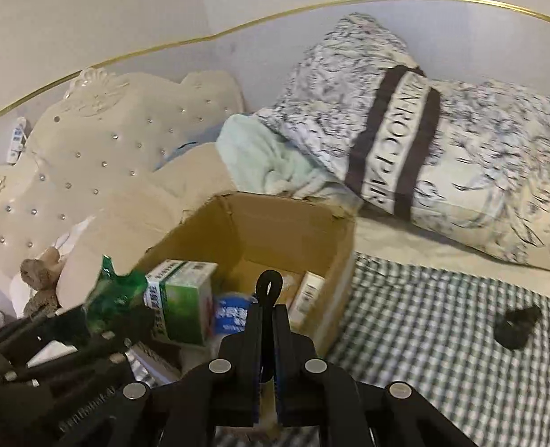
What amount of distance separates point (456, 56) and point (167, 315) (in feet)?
4.08

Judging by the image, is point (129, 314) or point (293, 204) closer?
point (129, 314)

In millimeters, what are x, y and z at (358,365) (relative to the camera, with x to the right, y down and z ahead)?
(109, 181, 310)

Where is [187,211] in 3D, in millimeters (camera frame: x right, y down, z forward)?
(-176, -25, 535)

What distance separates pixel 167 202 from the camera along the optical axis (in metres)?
0.56

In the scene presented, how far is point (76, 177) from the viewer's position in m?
0.86

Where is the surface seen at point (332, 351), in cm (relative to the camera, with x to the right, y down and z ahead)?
(7.9, 17.2, 33.9)

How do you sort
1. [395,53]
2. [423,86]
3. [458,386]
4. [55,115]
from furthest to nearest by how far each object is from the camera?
[55,115] > [395,53] > [423,86] > [458,386]

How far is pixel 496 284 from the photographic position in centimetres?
33.2

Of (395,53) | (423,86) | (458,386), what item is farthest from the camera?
(395,53)

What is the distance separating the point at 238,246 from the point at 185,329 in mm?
216

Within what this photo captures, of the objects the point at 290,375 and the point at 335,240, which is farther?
the point at 335,240

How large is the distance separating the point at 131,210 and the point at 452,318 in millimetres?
630

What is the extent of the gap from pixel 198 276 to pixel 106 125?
100.3 cm

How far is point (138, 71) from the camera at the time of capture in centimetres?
107.0

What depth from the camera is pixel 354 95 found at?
1.634 ft

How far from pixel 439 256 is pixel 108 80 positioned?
4.378 feet

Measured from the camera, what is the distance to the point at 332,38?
67.1cm

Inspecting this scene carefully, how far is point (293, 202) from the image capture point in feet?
1.25

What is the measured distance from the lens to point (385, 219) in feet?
1.86

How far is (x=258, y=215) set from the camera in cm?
42.9

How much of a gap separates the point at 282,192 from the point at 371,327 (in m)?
0.34

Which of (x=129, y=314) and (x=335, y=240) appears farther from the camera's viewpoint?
(x=335, y=240)
